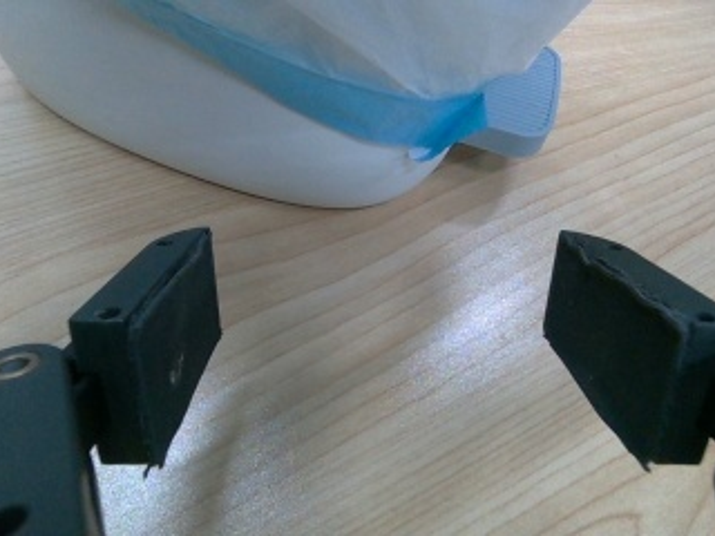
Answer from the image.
| depth of the spot at (347,316) (m) | 0.15 |
| camera-to-spot at (485,48) distance (m) | 0.10 |
| the spot at (347,141) depth (m) | 0.14 |
| range the spot at (226,391) to the spot at (485,48) (m) | 0.11 |
| closer to camera (the spot at (255,231) vs the spot at (273,97)) | spot at (273,97) |
| the spot at (454,347) distance to camera (m) | 0.15 |
